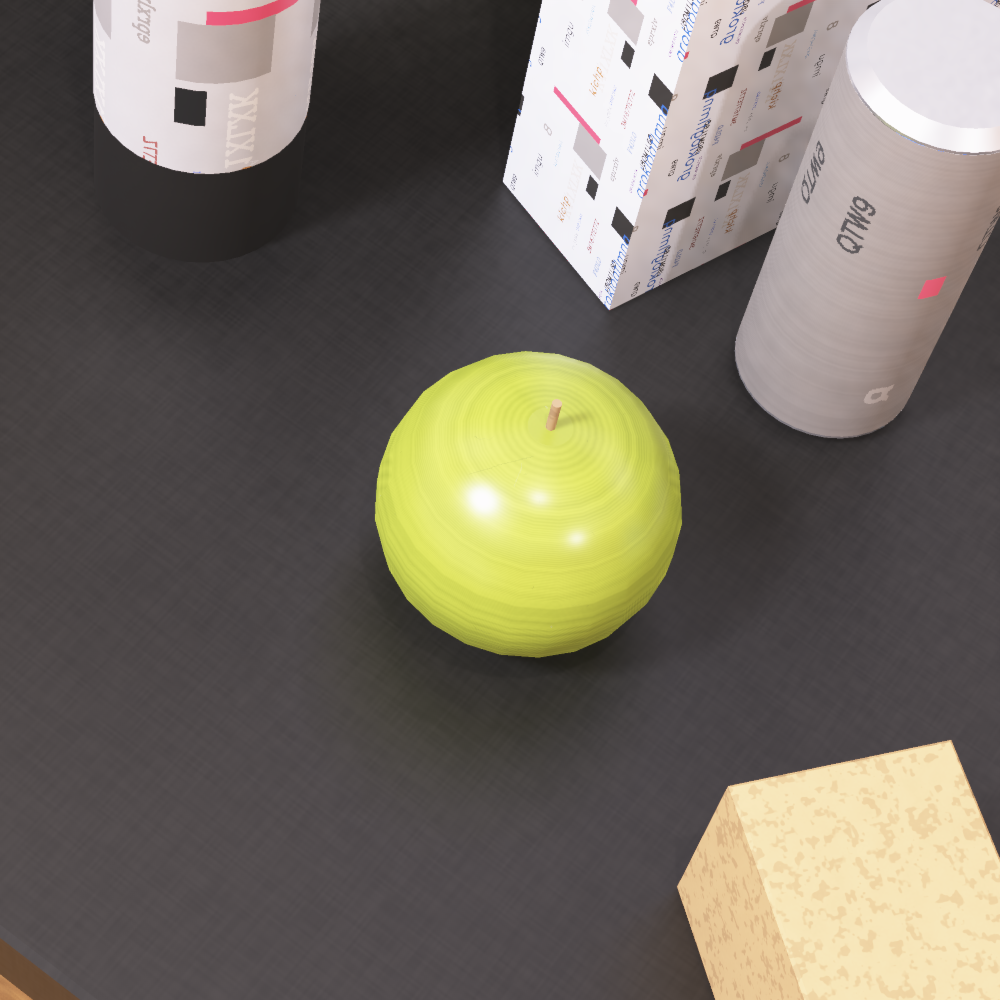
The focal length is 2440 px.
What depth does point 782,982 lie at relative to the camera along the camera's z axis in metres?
0.554

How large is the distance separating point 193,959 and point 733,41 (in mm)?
269

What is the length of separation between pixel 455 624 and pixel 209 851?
0.083m

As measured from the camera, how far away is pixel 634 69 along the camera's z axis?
0.643 metres

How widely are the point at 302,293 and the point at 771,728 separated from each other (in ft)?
0.604

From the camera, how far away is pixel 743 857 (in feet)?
1.854

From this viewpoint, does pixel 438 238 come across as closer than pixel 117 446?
No

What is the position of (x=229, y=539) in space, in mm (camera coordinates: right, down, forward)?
(-73, 11, 654)

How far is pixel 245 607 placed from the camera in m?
0.643

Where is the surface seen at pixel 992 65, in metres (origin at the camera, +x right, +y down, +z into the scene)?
(0.121, -0.107, 0.600)

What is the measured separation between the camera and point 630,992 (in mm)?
601

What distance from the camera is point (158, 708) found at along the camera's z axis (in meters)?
0.624

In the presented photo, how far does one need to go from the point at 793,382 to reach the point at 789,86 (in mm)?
81

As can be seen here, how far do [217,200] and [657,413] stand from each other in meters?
0.138

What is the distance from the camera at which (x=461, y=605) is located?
1.982 feet

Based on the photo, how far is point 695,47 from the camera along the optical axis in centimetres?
62.0

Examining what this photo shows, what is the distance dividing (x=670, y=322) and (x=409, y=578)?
0.144 meters

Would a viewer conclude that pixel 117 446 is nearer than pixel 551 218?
Yes

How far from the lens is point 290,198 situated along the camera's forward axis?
70.4cm

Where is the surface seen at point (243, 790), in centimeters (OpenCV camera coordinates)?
(-6.5, 7.3, 61.6)
